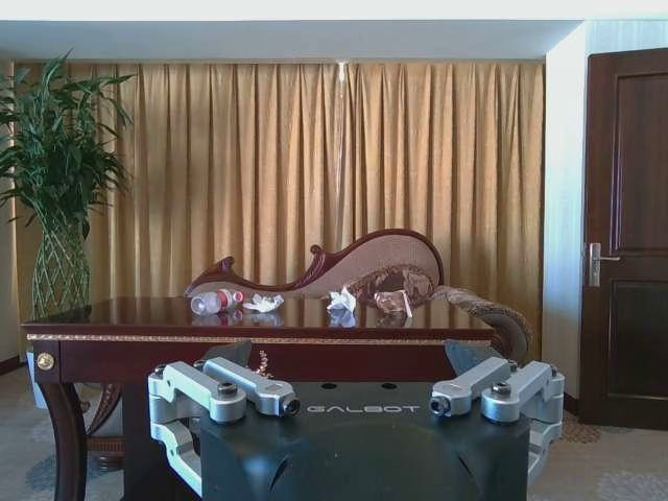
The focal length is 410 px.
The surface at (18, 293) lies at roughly 10.4 feet from the camera.
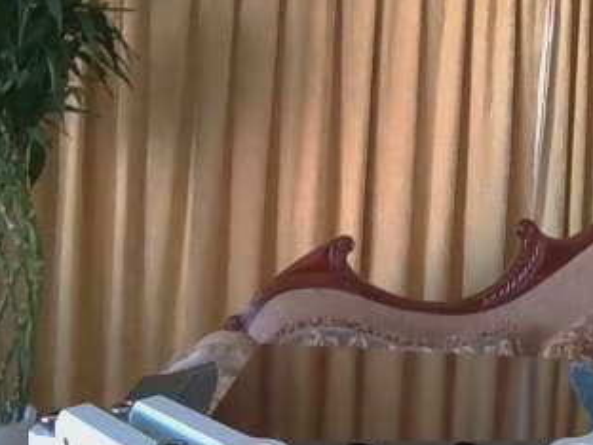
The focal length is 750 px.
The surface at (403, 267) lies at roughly 9.2 feet from the camera.
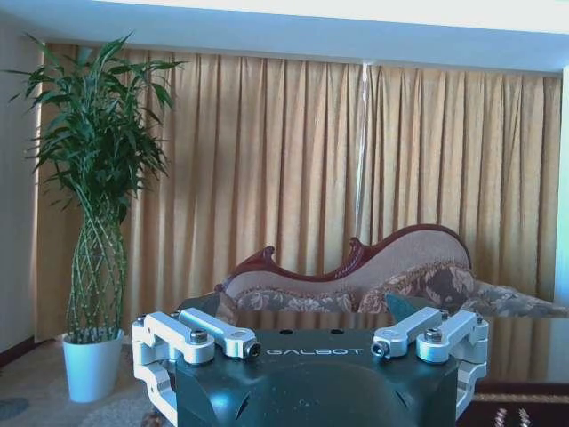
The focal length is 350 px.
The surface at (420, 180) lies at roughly 9.7 feet from the camera.
